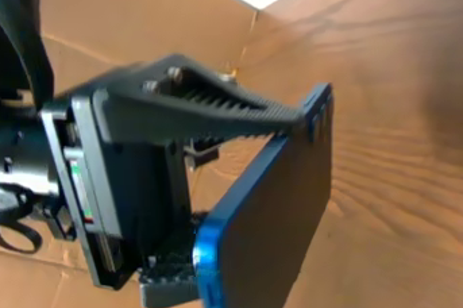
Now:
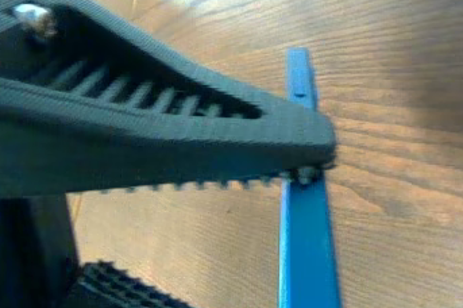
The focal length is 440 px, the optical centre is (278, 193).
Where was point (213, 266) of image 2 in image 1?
[308, 282]
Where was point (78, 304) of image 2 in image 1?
moved
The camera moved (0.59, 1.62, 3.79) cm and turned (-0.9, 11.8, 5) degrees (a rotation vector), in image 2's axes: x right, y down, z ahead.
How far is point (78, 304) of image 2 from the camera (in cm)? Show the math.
In image 1: it moved, so can't triangulate
Depth by eye ≈ 14.0 cm
